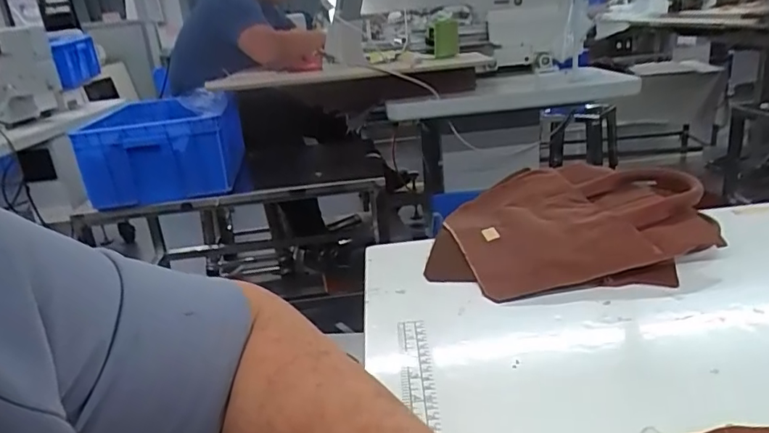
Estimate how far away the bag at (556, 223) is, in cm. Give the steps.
Edges: (425, 267), (725, 240)
True span: about 31.5 cm
Span in pixels = sqrt((725 - 425)^2 + (267 - 240)^2) = 301 px
Focal length: about 550 px
Distance from the camera = focal length * true span / span in pixels = 550 * 31.5 / 301 = 57.6 cm
